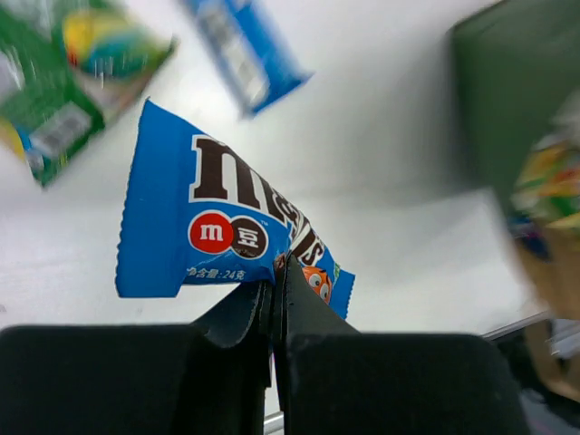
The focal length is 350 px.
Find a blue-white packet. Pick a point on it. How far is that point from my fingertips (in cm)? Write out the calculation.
Where the fingertips would meet: pixel (276, 278), depth: about 14.8 cm
Blue-white packet: pixel (258, 68), depth: about 27.4 cm
Forward = object depth - fingertip depth = 27.4 - 14.8 = 12.6 cm
Right of the fingertips: about -2.1 cm
Down from the fingertips: about -14.3 cm
Total distance = sqrt(forward^2 + right^2 + down^2) = sqrt(12.6^2 + (-2.1)^2 + (-14.3)^2) = 19.2 cm
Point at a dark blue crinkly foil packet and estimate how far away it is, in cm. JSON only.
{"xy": [194, 228], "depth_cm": 10.9}
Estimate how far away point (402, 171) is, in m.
0.36
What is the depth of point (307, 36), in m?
0.29
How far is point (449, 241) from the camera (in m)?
0.41
